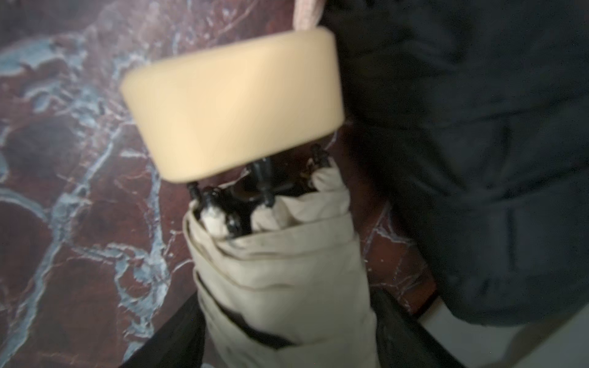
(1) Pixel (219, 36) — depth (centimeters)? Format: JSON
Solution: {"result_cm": 6.4}
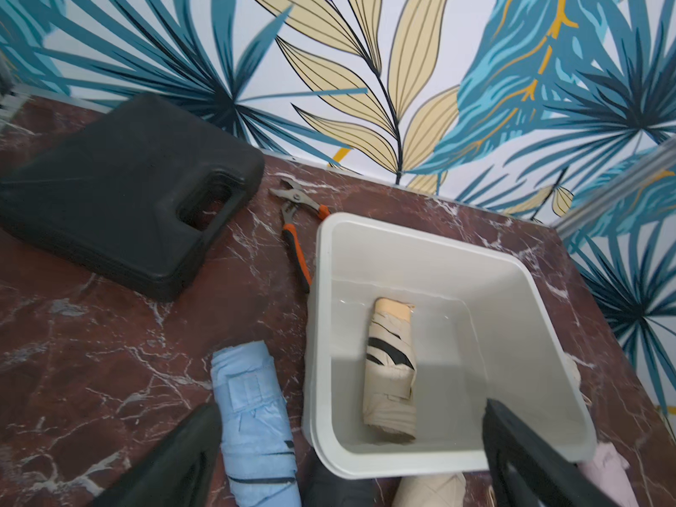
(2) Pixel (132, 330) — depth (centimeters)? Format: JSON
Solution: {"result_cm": 31.5}
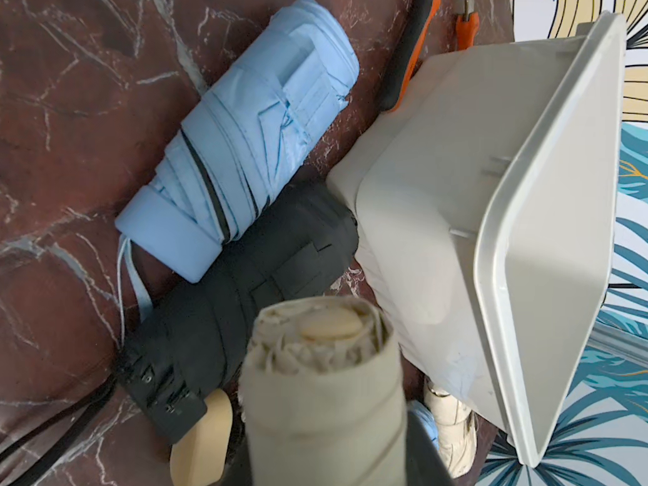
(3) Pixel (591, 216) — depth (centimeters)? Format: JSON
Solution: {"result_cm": 39.2}
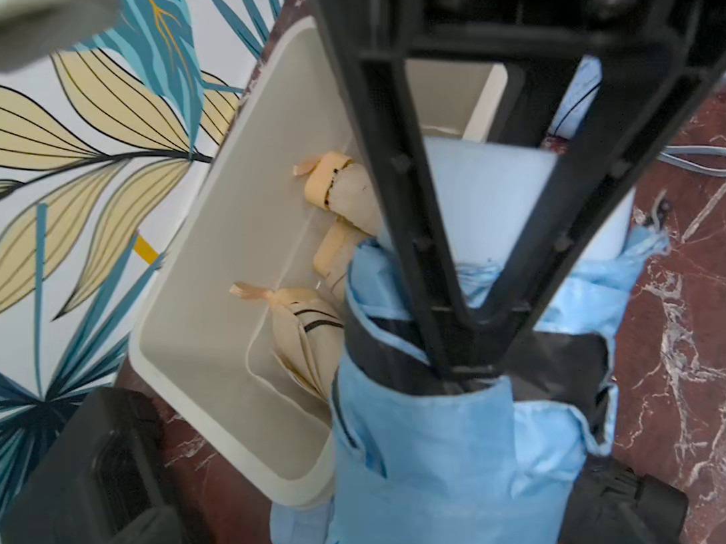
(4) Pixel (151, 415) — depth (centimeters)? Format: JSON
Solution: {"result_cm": 51.4}
